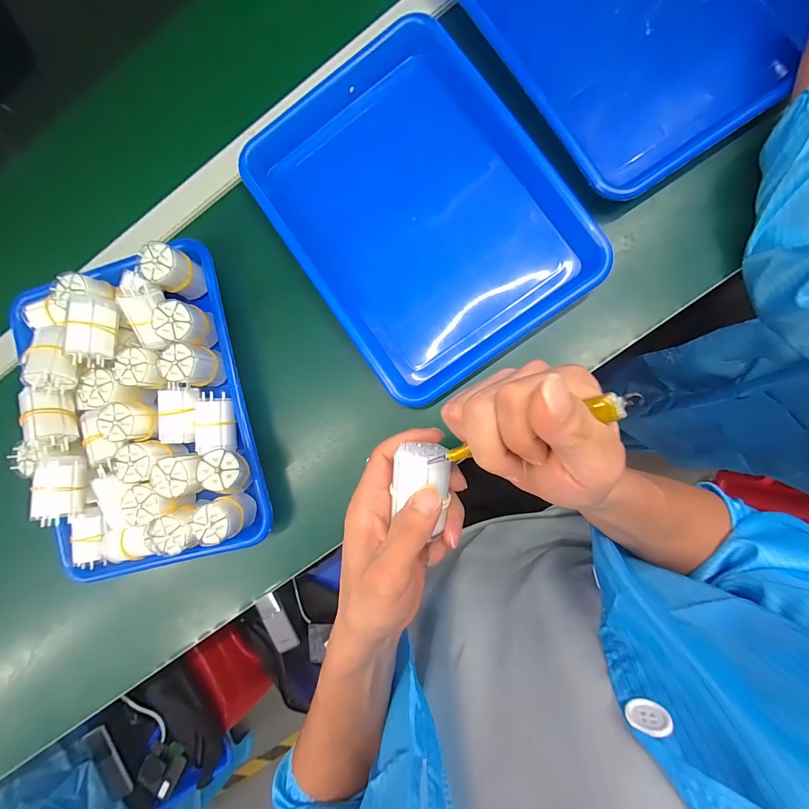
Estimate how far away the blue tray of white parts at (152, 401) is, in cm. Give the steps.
Edge pixels: (90, 269), (161, 566)
True size ≈ 31.0 cm
Size in pixels = √((161 - 90)² + (566 - 269)²) = 305 px
Focal length ≈ 360 px
Distance = focal length × true size / size in pixels = 360 × 31.0 / 305 = 36.6 cm
